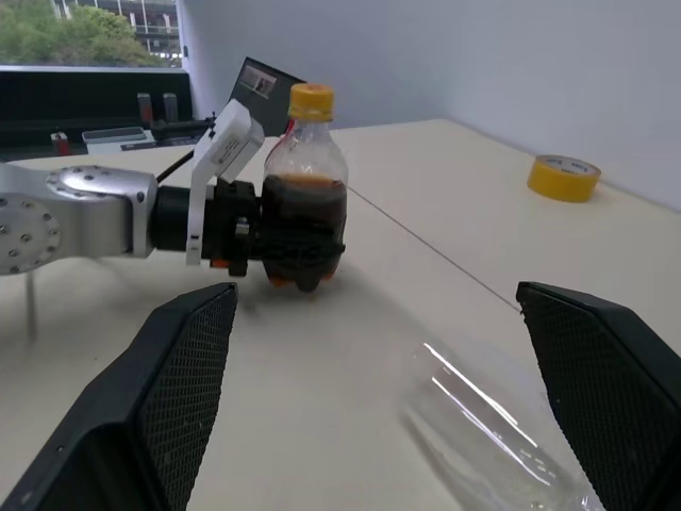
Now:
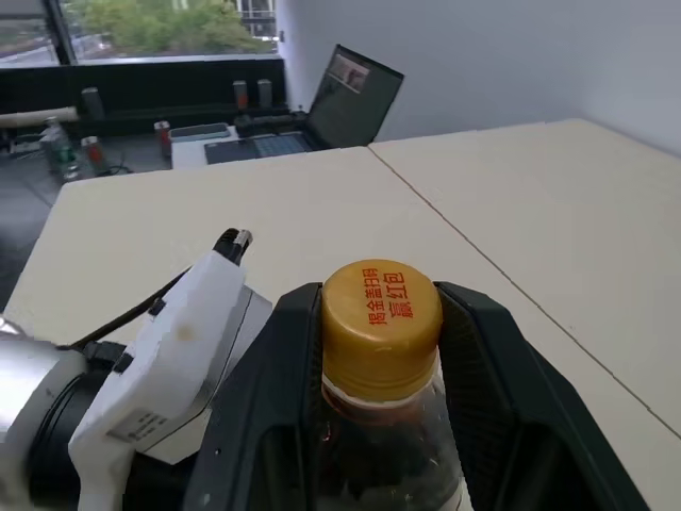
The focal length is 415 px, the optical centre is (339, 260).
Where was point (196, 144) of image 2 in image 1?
[112, 145]
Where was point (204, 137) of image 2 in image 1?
[120, 139]
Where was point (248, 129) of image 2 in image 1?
[164, 132]
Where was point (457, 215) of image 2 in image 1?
[356, 181]
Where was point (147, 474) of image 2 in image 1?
moved
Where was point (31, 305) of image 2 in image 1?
hidden
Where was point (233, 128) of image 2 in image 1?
[149, 131]
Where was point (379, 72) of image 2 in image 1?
[284, 80]
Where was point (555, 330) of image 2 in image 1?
[426, 243]
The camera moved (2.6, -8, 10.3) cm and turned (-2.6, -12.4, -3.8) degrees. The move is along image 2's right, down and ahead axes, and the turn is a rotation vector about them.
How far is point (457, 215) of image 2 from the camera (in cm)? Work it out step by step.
In image 1: (356, 181)
Lens distortion: small
With the camera's turn undone = (356, 181) rotated by (2.6, 12.4, 3.8) degrees = (455, 163)
Disparity in y = 163 − 215 = -52 px
Pixels from centre = 163 − 260 = -97 px
Depth = (focal length × move down − pixels from centre × move ahead) / disparity = (415 × (-8) − (-97) × 10.3) / (-52) = (-3320 − (-999.1)) / (-52) = -2320.9 / (-52) = 44.6 cm
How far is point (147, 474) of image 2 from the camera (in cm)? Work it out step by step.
In image 1: it moved, so can't triangulate
Estimated depth ≈ 11.8 cm
